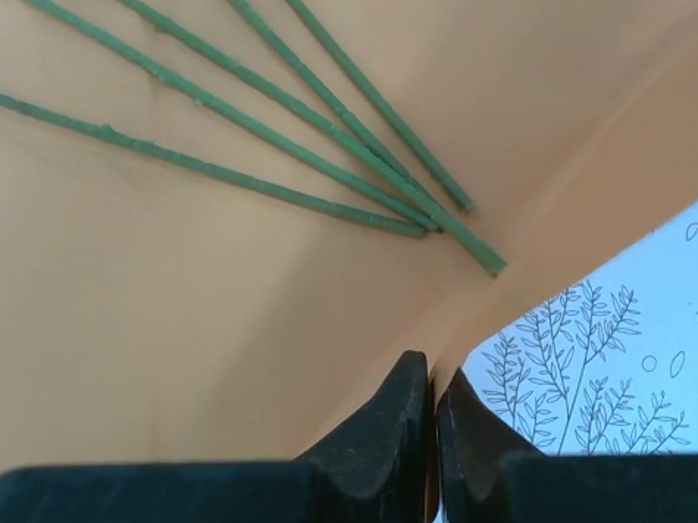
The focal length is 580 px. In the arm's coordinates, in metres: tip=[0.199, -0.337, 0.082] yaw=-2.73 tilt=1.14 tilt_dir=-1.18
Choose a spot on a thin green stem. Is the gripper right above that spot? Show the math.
Thin green stem: pixel (168, 78)
Spot straight below the gripper: (429, 365)
Gap right in the image ≈ -0.107 m
Gap up in the image ≈ 0.127 m
Image right, in the arm's axes = (cos(yaw), sin(yaw)) = (cos(-2.73), sin(-2.73)) = (-0.916, -0.400)
Image up, in the arm's axes = (-sin(yaw), cos(yaw)) = (0.400, -0.916)
Move = gap right * image right + gap up * image up = -0.107 * (-0.916, -0.400) + 0.127 * (0.400, -0.916) = (0.149, -0.074) m
Target = tip + move = (0.199, -0.337) + (0.149, -0.074) = (0.348, -0.411) m
Length of the move = sqrt(0.149^2 + (-0.074)^2) = 0.166 m
Lined up (within 0.02 m)? 0.166 >= 0.02, so no
